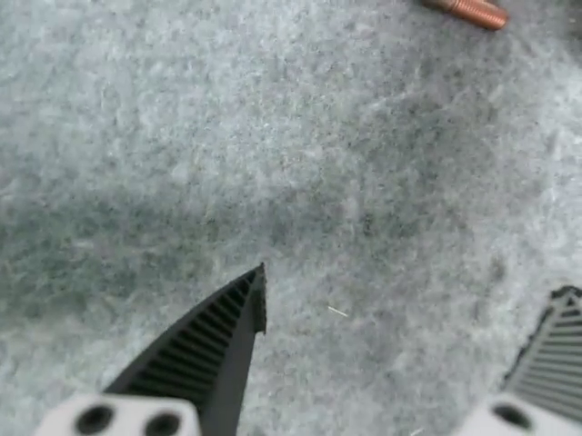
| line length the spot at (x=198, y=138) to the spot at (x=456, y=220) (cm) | 11.2 |
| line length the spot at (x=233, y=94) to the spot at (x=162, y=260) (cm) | 7.0 |
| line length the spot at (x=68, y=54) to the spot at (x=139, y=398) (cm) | 13.1 |
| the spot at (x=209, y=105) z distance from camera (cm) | 15.9 |
